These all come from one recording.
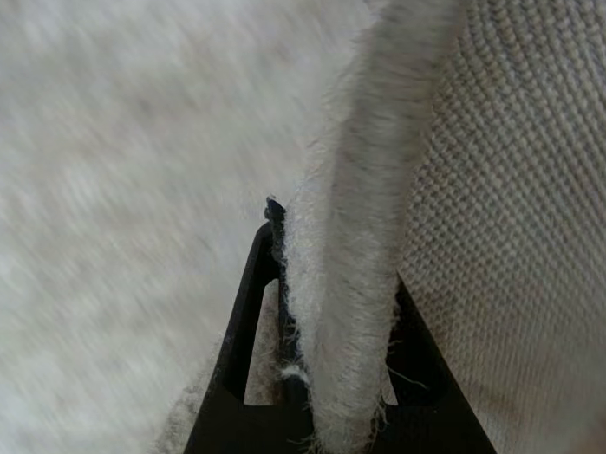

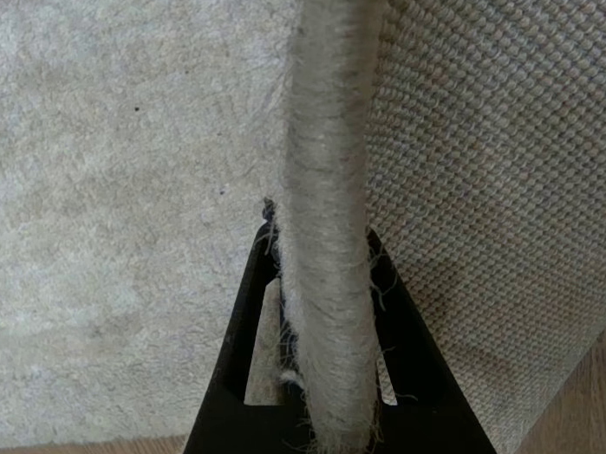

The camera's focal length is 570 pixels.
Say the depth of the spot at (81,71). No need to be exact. 11 in.
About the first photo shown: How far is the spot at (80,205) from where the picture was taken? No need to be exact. 12 in.
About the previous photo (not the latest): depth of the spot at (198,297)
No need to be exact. 13 in.
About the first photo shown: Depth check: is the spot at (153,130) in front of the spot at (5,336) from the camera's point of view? Yes.
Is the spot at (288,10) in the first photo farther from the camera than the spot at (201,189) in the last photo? No.
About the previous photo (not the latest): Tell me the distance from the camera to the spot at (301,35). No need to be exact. 10 in.
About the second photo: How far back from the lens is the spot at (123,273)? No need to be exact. 13 in.
